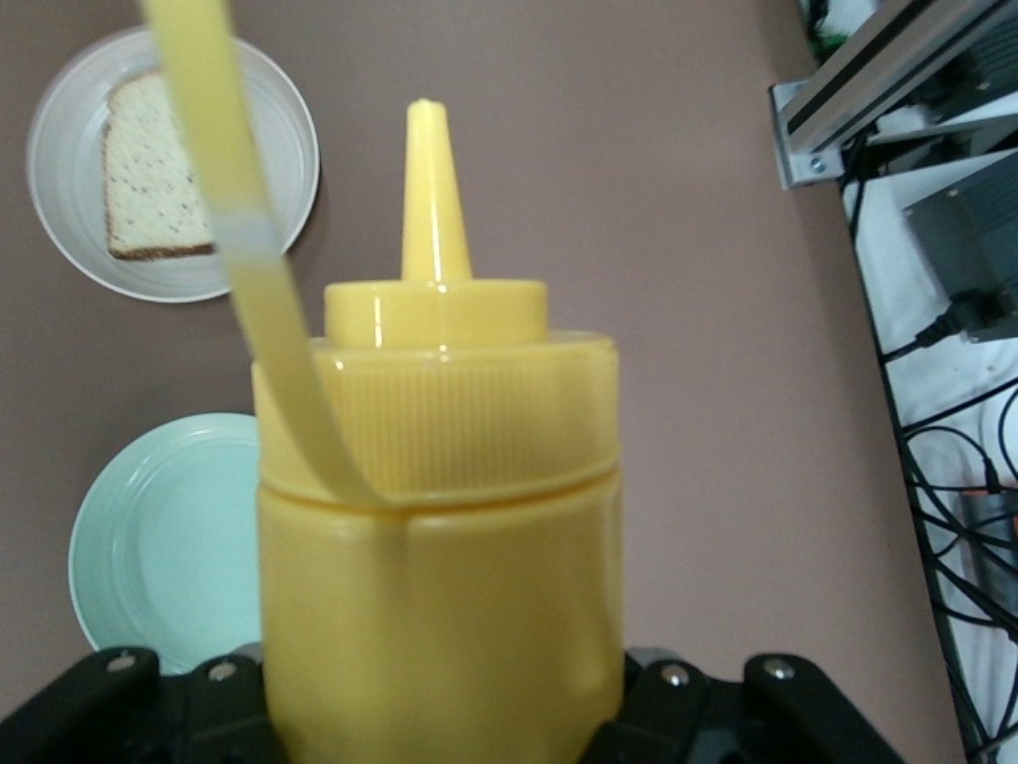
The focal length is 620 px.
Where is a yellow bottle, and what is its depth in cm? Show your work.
Position in the image: (442, 621)
Edge pixels: (261, 439), (615, 429)
Apparent span = √((615 − 261)² + (439 − 429)²) = 354 px
Physical span ≈ 5.0 cm
Depth = focal length × physical span / apparent span = 620 × 5.0 / 354 = 8.8 cm
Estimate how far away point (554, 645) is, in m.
0.09
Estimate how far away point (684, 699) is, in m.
0.10
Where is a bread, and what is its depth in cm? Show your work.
Position in the image: (156, 222)
Edge pixels: (121, 86), (163, 257)
Apparent span = √((163 − 121)² + (257 − 86)²) = 176 px
Physical span ≈ 12.6 cm
Depth = focal length × physical span / apparent span = 620 × 12.6 / 176 = 44.4 cm
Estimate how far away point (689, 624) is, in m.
0.46
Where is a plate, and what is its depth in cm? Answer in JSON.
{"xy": [66, 139], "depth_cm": 43.3}
